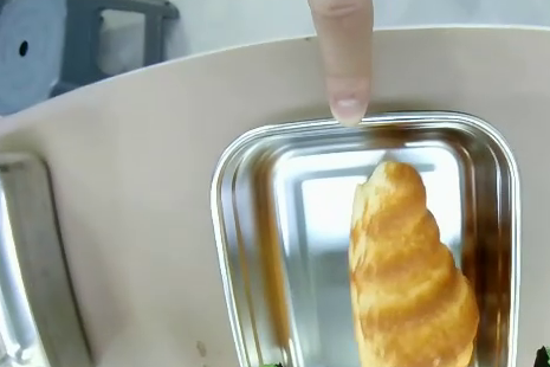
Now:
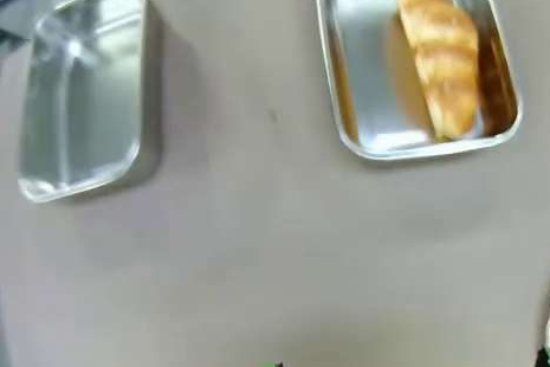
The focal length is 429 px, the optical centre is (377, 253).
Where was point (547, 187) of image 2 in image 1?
out of view
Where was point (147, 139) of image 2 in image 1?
out of view
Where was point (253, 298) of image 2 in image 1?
out of view
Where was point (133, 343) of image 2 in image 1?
out of view
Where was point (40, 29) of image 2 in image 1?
out of view
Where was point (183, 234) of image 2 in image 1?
out of view
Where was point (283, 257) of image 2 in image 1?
out of view
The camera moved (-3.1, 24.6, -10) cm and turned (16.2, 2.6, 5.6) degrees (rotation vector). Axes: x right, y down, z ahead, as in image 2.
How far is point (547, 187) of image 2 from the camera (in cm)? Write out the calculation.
In image 1: out of view, so can't triangulate
Depth ≈ 32.9 cm
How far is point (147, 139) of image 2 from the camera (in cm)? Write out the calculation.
In image 1: out of view, so can't triangulate
Depth ≈ 28.0 cm
